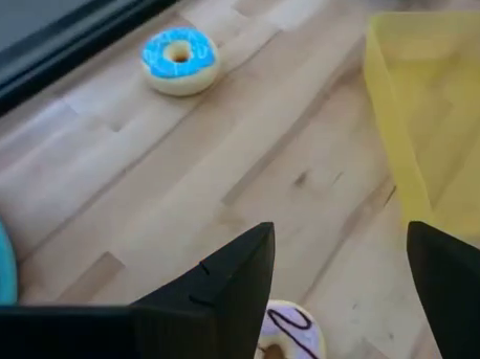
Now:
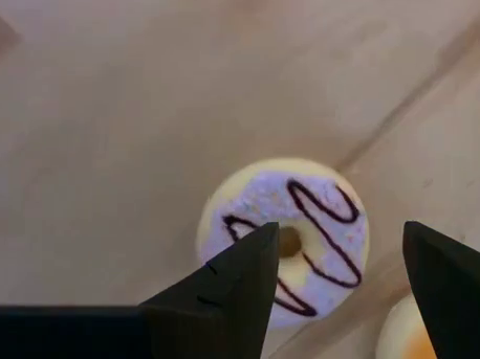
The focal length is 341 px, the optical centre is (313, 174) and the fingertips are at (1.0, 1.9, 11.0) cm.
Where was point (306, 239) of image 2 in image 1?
[285, 348]
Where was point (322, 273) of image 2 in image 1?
out of view
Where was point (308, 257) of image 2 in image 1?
[287, 357]
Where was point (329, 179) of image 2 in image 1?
[292, 306]
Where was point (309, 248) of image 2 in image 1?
[288, 354]
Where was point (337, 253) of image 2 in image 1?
[303, 350]
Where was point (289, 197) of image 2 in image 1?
[269, 319]
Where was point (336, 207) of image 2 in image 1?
[297, 321]
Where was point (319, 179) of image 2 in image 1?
[285, 306]
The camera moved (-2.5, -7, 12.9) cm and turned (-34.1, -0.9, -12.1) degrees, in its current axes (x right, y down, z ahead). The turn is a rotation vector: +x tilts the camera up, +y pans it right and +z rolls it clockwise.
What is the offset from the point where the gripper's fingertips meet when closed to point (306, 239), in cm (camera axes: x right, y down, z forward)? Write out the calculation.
Match in image 1: (285, 348)
Lens distortion: small
Corrected for the turn = (285, 348) rotated by (34.1, 0.9, 12.1) degrees = (281, 125)
Shift in y = 125 - 239 = -114 px
Pixels from centre = 125 - 174 = -49 px
Depth = (focal length × move down - pixels from centre × move ahead) / shift = (341 × (-7) - (-49) × 12.9) / (-114) = (-2387 - (-632.1)) / (-114) = -1754.9 / (-114) = 15.4 cm
Right of the camera = (x - centre x) × depth / focal length = (306 - 313) × 15.4 / 341 = -0.3 cm
Down from the camera = (y - centre y) × depth / focal length = (239 - 174) × 15.4 / 341 = 2.9 cm
Offset = (right, down, depth) - fingertips = (-0.3, 2.9, 15.4) - (1.0, 1.9, 11.0) = (-1.3, 1.0, 4.4) cm
Is that point where the fingertips would close? no
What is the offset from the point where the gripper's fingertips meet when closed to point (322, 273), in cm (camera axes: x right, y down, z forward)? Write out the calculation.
Match in image 1: out of view, so can't triangulate
Depth ≈ 15.3 cm
Right of the camera = (x - centre x) × depth / focal length = (322 - 313) × 15.3 / 341 = 0.4 cm
Down from the camera = (y - centre y) × depth / focal length = (273 - 174) × 15.3 / 341 = 4.4 cm
Offset = (right, down, depth) - fingertips = (0.4, 4.4, 15.3) - (1.0, 1.9, 11.0) = (-0.6, 2.5, 4.3) cm
Is that point where the fingertips would close? no
